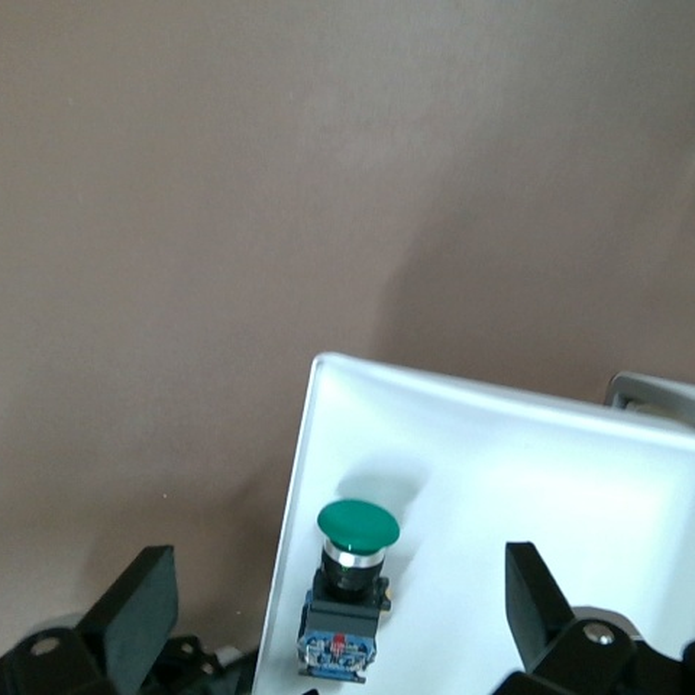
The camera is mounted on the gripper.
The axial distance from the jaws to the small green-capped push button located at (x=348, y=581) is 0.069 m.
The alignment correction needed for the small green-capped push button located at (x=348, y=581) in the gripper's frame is 0.001 m left and 0.047 m down.
